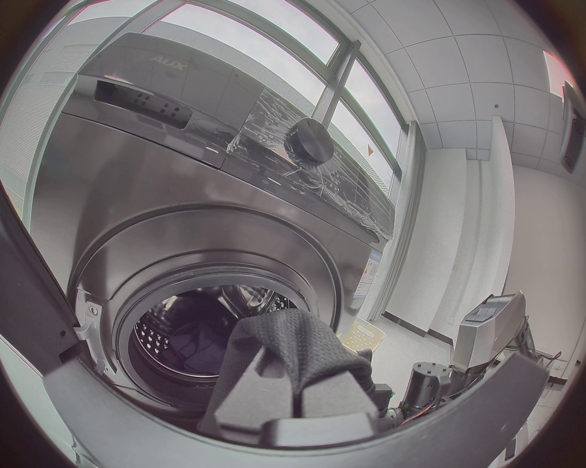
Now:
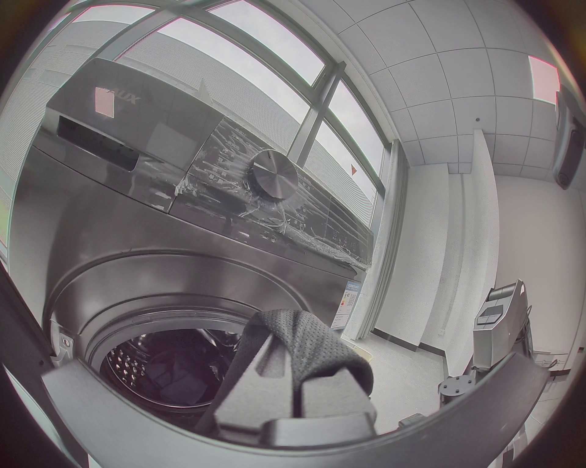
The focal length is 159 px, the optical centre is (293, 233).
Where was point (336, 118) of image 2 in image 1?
[352, 98]
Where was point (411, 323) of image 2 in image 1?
[422, 308]
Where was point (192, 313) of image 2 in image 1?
[234, 269]
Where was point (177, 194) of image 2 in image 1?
[228, 151]
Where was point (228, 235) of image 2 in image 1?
[273, 193]
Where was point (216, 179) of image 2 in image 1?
[265, 140]
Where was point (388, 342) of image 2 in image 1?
[398, 325]
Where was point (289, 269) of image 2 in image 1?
[323, 230]
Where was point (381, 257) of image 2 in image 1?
[395, 240]
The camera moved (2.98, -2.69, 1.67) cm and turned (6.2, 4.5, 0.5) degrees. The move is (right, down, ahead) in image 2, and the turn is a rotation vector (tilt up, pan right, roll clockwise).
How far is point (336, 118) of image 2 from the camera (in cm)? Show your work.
In image 1: (352, 98)
Lens distortion: too large to triangulate
Depth by eye ~ 126.8 cm
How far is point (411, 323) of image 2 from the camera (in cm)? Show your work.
In image 1: (422, 308)
Lens distortion: too large to triangulate
Depth by eye ~ 160.5 cm
